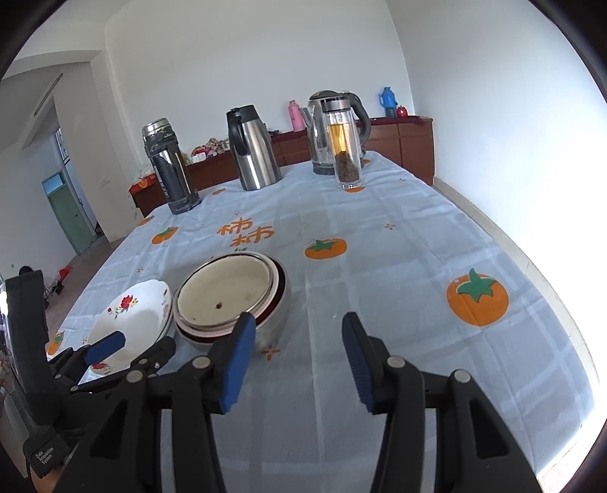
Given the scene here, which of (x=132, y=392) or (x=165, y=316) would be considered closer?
(x=132, y=392)

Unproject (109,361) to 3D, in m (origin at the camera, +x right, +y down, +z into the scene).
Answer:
(-0.250, 0.136, 0.212)

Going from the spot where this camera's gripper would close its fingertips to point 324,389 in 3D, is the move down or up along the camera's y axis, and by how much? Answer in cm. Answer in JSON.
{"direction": "down", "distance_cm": 7.8}

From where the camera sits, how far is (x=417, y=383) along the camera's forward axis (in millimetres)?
62

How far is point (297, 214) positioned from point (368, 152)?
51.1 centimetres

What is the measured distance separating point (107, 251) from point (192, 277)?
450.9cm

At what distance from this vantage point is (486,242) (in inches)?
10.45

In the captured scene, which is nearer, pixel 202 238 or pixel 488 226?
pixel 202 238

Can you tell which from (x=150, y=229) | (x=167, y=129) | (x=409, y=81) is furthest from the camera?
(x=409, y=81)

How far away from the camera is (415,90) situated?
1833 mm

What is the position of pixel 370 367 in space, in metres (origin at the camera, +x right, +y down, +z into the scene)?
(0.027, 0.039, 0.076)

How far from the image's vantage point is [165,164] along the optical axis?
60.9 centimetres

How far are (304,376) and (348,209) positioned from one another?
0.327 meters

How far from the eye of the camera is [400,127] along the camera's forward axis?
74.84 inches

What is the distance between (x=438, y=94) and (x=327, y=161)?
2.001 meters

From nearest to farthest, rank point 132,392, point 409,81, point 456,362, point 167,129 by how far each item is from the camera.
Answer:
1. point 132,392
2. point 456,362
3. point 167,129
4. point 409,81

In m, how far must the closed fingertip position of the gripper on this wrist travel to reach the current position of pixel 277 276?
0.101

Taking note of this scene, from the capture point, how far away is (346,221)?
399 mm

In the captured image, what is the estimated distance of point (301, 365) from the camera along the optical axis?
207 millimetres

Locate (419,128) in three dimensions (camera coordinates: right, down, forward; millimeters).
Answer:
(1262, -1350, 1871)

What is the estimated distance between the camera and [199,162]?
222.7 cm

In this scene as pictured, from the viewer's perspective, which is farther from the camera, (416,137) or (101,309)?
(416,137)

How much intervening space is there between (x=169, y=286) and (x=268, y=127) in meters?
2.513

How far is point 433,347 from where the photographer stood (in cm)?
18.2

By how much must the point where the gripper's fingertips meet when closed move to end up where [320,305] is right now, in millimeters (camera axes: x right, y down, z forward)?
(26, 16, 134)

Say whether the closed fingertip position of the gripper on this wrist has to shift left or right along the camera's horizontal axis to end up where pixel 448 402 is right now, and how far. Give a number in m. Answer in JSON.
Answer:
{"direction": "right", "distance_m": 0.052}

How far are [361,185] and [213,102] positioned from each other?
257.7 centimetres
